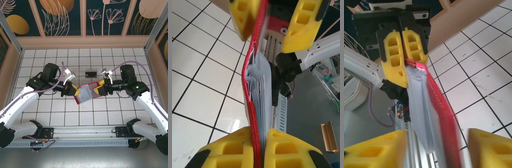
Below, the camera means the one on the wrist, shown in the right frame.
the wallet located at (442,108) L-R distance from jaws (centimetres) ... 0.3 to the right
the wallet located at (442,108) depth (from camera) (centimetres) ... 7.6
